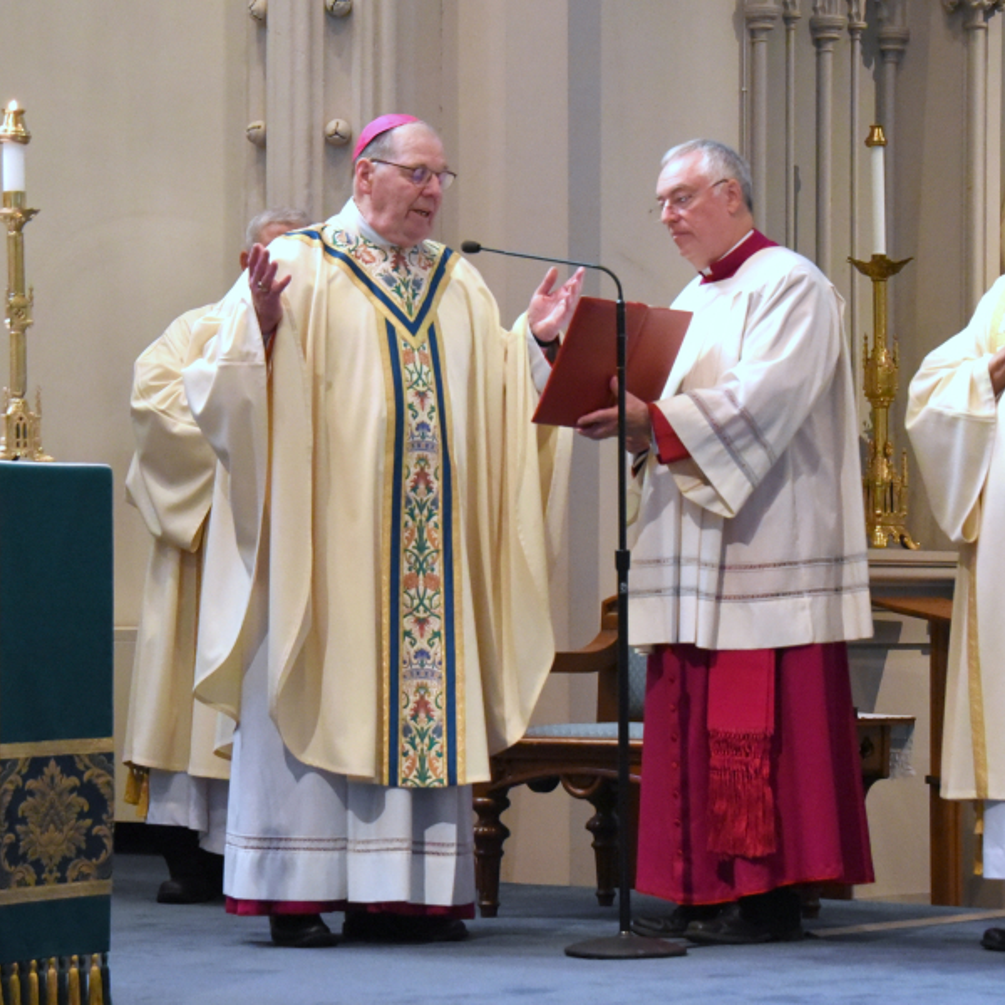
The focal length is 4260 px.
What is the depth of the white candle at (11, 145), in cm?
1018.0
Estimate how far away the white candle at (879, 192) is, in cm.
1254.7
